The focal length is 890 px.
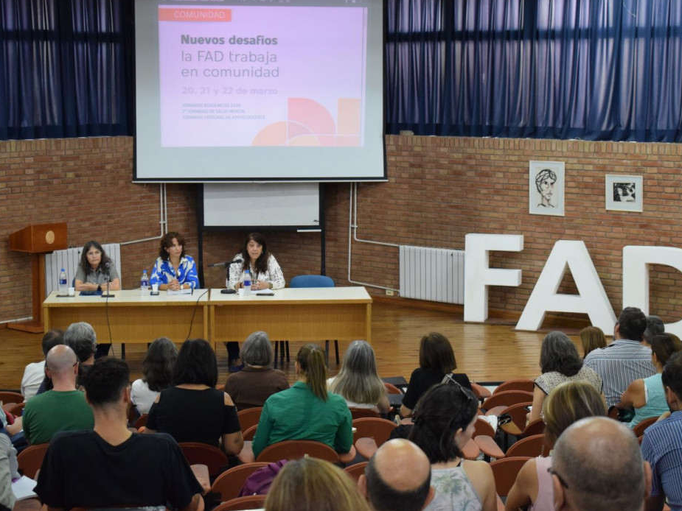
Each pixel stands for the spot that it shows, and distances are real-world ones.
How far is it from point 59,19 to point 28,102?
39.7 inches

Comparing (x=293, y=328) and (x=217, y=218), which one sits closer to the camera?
(x=293, y=328)

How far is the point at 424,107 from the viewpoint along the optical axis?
10.8 m

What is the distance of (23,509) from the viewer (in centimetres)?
363

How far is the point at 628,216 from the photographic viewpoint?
944 cm

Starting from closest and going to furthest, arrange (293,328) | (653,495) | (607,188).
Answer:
(653,495) → (293,328) → (607,188)

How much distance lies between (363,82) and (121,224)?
335cm

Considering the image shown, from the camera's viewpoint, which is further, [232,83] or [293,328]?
[232,83]

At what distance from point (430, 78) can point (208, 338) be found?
15.0 feet

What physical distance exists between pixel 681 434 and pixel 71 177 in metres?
8.41

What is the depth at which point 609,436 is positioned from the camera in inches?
80.5

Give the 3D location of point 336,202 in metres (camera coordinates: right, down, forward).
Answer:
(-0.06, -0.68, 11.30)

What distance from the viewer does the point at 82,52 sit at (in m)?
10.2

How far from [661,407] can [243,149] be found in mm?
6739

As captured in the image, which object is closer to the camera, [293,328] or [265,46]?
[293,328]

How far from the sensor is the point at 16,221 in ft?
32.1

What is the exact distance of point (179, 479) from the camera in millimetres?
3211

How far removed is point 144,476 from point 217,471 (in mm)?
1162

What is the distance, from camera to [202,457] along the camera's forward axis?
4.19 meters

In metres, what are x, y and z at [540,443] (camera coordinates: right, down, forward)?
(0.95, 0.90, 4.24)

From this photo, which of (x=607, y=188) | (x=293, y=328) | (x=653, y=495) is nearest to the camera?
(x=653, y=495)

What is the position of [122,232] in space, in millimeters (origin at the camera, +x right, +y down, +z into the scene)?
(-2616, -278, 10655)

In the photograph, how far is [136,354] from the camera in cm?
890
